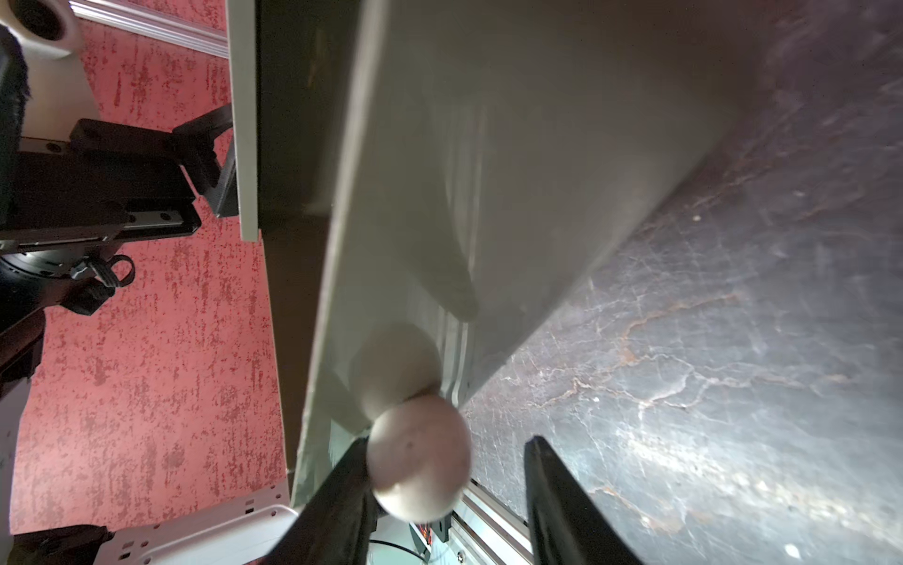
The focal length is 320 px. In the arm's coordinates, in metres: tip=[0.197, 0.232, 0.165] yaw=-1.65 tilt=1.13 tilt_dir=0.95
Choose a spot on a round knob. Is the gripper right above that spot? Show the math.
Round knob: pixel (419, 460)
Where the gripper would land: (702, 382)
Gap right in the image ≈ 0.011 m (as if seen from straight overhead; perspective puts the point's pixel left of the landing spot)
Gap up in the image ≈ 0.007 m (as if seen from straight overhead; perspective puts the point's pixel below the landing spot)
Image right, in the arm's axes = (cos(yaw), sin(yaw)) = (cos(-1.65), sin(-1.65)) = (-0.079, -0.997)
Image up, in the arm's axes = (-sin(yaw), cos(yaw)) = (0.997, -0.079)
Move = gap right × image right + gap up × image up = 0.011 × (-0.079, -0.997) + 0.007 × (0.997, -0.079) = (0.006, -0.012) m
New position = tip + move = (0.197, 0.232) + (0.006, -0.012) = (0.203, 0.220) m
Length of the move = √(0.006² + (-0.012)²) = 0.013 m
Lined up (within 0.02 m)? 0.013 < 0.02, so yes
